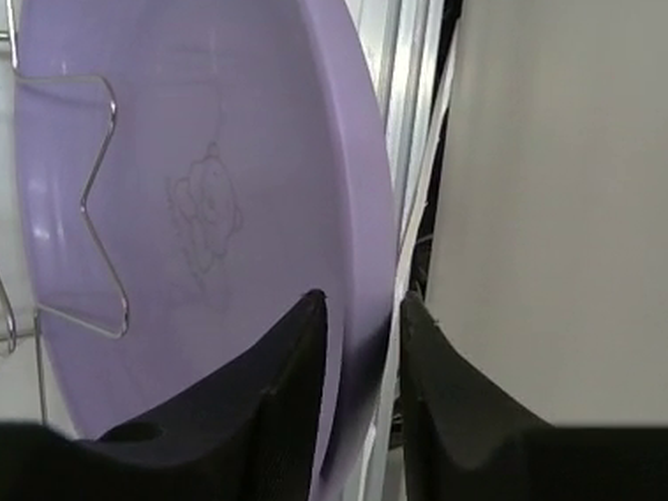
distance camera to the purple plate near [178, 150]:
20.9 cm
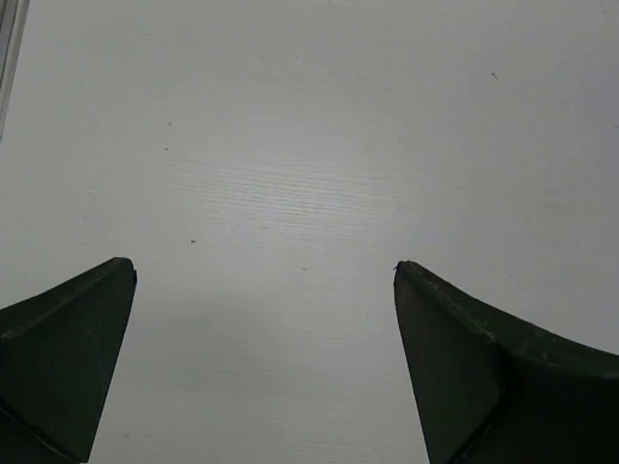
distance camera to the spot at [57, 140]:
44.0 cm
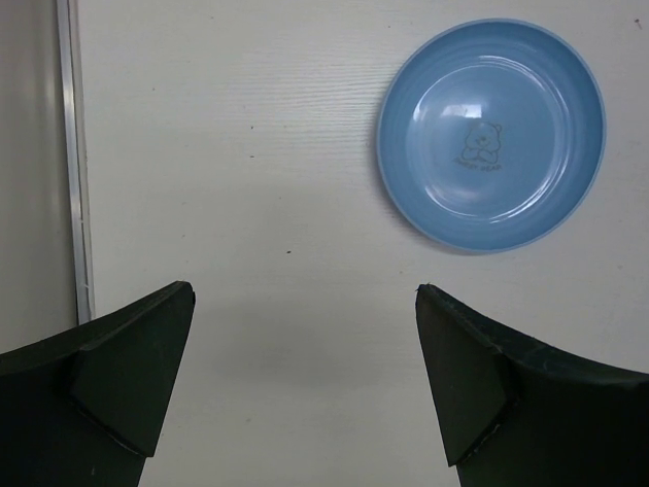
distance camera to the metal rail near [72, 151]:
38.2 cm
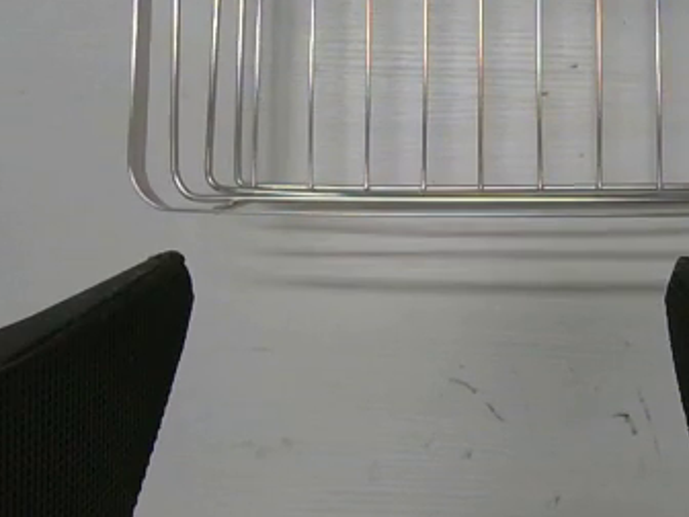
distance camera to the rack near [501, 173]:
42.5 cm
